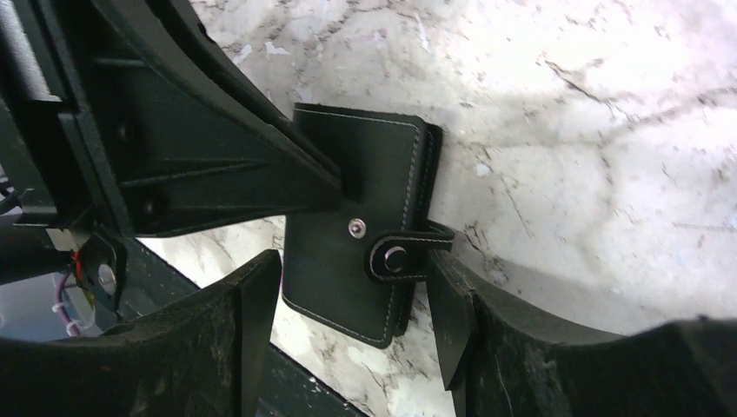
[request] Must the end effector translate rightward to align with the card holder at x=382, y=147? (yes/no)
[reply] yes
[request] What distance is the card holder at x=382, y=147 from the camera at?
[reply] about 6.2 inches
